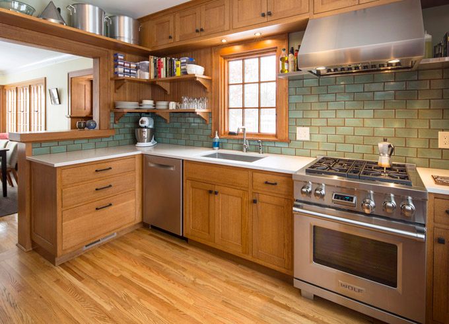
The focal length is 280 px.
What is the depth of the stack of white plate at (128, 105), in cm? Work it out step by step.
Endpoints: (114, 104), (139, 105)
True size: about 29.0 cm
Size in pixels = sqrt((139 - 114)^2 + (105 - 104)^2) = 25 px
Distance from the camera = focal length * true size / size in pixels = 280 * 29.0 / 25 = 324.8 cm
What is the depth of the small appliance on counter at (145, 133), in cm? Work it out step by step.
Endpoints: (145, 116), (145, 147)
True size: about 37.0 cm
Size in pixels = 147 - 116 = 31 px
Distance from the camera = focal length * true size / size in pixels = 280 * 37.0 / 31 = 334.2 cm
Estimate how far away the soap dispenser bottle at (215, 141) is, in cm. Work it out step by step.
Endpoints: (216, 130), (215, 150)
True size: about 22.3 cm
Size in pixels = sqrt((216 - 215)^2 + (150 - 130)^2) = 20 px
Distance from the camera = focal length * true size / size in pixels = 280 * 22.3 / 20 = 312.2 cm
